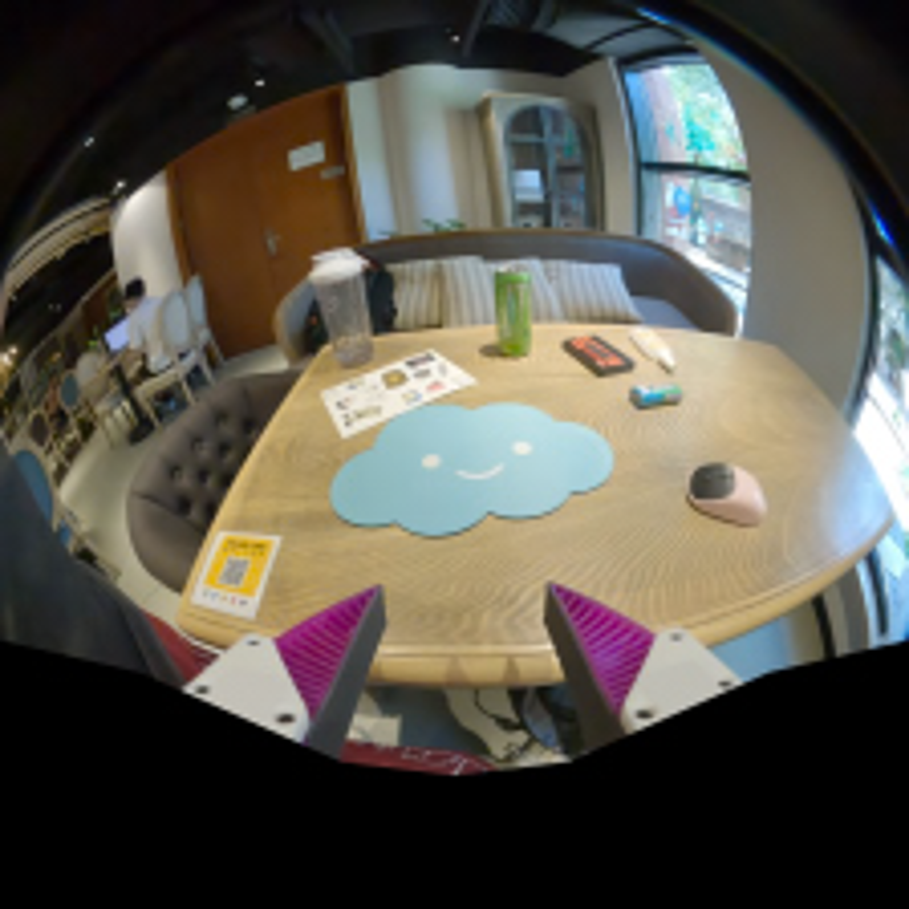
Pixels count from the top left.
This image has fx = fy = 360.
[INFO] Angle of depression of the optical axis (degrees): 42°
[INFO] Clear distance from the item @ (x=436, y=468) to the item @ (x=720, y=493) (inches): 4 inches
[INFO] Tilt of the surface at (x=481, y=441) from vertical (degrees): 89°
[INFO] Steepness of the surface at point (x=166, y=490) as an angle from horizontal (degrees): 79°
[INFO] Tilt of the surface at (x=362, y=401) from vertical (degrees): 88°
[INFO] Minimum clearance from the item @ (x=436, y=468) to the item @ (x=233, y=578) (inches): 3 inches
